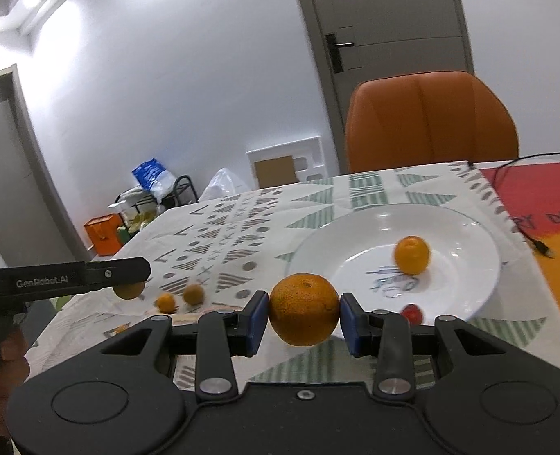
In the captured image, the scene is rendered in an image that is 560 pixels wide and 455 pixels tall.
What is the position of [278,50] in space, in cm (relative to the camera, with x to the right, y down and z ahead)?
(-2.7, -97.6, 149.4)

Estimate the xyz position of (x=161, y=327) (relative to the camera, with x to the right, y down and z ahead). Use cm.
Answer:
(-3.6, 3.0, 8.4)

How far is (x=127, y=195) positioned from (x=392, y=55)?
193.0cm

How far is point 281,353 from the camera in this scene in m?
0.254

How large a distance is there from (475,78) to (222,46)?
141.1 cm

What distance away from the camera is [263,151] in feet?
5.859

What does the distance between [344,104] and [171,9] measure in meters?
1.245

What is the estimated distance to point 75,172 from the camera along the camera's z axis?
2255 mm

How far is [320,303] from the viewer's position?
121mm

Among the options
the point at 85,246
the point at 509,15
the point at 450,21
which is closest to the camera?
the point at 509,15

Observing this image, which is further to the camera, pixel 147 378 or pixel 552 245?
pixel 552 245

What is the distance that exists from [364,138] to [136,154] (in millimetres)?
1867

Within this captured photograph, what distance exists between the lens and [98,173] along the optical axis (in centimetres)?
220.3

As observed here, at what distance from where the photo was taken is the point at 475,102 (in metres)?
0.629

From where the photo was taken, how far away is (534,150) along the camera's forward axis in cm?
88.1

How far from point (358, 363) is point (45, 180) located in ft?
9.542

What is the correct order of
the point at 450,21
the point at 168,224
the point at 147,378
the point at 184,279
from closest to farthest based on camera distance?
the point at 147,378 < the point at 184,279 < the point at 168,224 < the point at 450,21

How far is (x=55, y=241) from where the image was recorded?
2.275 m

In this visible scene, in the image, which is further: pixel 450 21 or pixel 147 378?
pixel 450 21

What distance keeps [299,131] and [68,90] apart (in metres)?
1.943

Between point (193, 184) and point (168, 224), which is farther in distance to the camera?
point (193, 184)

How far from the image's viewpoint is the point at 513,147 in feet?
1.936

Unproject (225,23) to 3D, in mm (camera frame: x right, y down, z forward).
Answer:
(-340, -1168, 1458)
